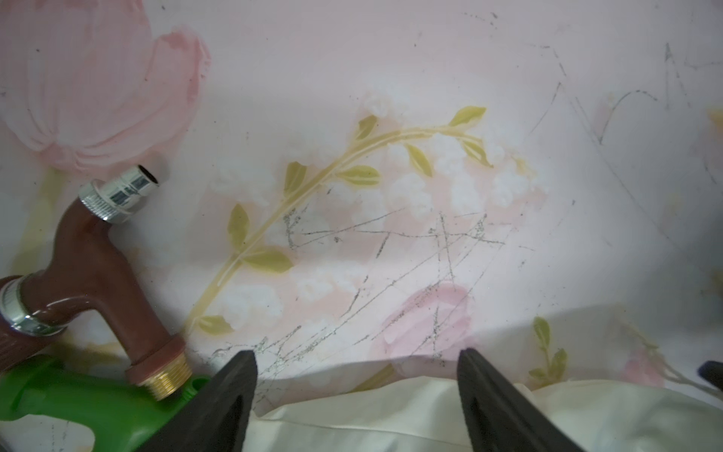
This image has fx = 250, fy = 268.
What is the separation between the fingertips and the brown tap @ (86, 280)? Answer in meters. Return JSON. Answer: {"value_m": 0.142}
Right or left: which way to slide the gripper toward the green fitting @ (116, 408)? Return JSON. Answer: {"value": "left"}
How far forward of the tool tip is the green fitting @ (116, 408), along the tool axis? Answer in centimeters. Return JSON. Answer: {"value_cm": 1.3}
